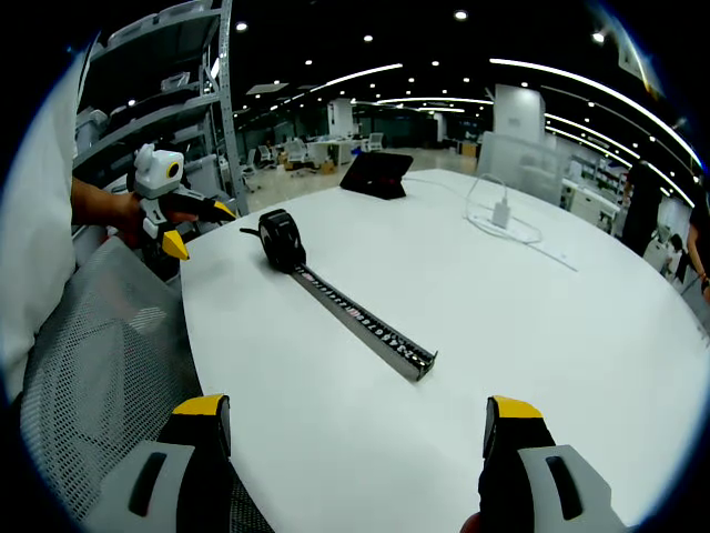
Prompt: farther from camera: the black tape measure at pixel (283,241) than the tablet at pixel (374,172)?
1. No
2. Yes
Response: 1.

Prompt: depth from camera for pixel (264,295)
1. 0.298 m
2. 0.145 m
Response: 1.

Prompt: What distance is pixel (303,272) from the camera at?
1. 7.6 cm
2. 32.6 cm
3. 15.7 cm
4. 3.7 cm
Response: 2.

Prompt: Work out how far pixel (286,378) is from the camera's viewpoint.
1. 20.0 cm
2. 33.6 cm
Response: 1.

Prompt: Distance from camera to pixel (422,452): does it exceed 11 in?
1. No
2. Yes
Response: 1.

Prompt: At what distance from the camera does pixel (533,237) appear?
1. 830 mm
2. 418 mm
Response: 2.

